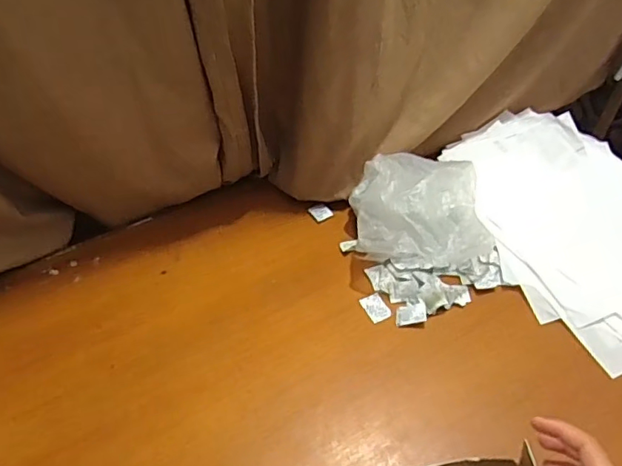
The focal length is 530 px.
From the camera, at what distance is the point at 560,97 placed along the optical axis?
1003mm

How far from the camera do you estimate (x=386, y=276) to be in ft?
2.428

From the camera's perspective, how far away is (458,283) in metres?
0.732

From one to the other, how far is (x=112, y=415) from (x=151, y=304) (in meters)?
0.159

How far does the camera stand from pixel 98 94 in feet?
2.062

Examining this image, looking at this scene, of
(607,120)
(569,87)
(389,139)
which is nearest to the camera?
(389,139)

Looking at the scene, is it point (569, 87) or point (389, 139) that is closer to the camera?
point (389, 139)

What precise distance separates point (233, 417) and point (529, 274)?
437 millimetres

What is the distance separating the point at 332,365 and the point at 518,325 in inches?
9.97

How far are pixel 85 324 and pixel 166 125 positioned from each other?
0.282 m

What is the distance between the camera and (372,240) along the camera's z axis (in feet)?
2.291

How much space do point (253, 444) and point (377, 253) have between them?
0.914 feet

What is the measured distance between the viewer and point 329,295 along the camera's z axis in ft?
2.392

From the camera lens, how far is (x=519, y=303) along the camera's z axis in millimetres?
713

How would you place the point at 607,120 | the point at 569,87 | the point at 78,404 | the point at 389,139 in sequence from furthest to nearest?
the point at 607,120, the point at 569,87, the point at 389,139, the point at 78,404

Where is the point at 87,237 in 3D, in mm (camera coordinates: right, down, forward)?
(-344, 7, 814)

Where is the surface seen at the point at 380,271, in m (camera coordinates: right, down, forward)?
(0.098, 0.055, 0.749)

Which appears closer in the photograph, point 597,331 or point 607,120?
point 597,331

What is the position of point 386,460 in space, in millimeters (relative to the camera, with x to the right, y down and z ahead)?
(81, 246, 571)

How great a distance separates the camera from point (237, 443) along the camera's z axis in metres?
0.592

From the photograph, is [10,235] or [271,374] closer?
[271,374]

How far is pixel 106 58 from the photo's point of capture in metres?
0.605

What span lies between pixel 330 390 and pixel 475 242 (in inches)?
10.58
